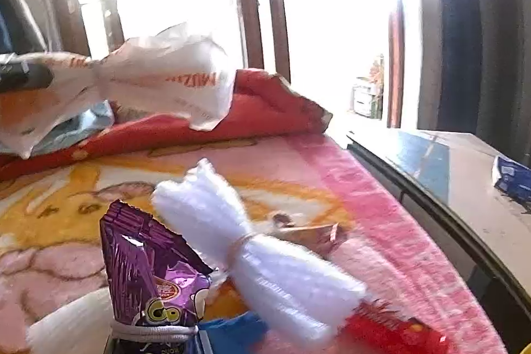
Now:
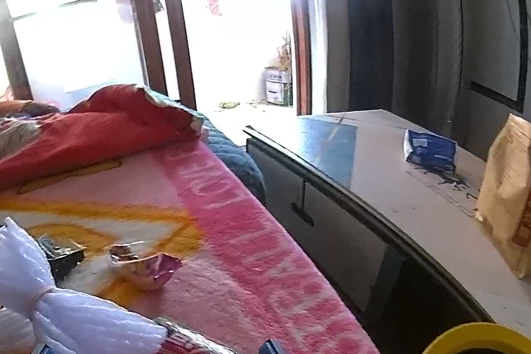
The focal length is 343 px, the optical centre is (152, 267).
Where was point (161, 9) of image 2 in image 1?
[262, 4]
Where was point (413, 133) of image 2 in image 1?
[502, 161]
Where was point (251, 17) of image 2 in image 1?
[346, 25]
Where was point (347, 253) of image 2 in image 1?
hidden
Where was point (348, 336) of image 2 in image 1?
[479, 321]
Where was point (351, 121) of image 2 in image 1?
[444, 141]
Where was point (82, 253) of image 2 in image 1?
hidden
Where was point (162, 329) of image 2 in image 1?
[363, 285]
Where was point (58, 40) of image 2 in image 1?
[162, 23]
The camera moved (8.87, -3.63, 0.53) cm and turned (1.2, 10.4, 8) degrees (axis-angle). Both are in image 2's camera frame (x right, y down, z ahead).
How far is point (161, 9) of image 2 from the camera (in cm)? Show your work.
Match in image 1: (262, 4)
Lens distortion: too large to triangulate
Depth ≈ 128.7 cm
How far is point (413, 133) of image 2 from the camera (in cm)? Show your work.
Match in image 1: (502, 161)
Lens distortion: too large to triangulate
Depth ≈ 67.6 cm
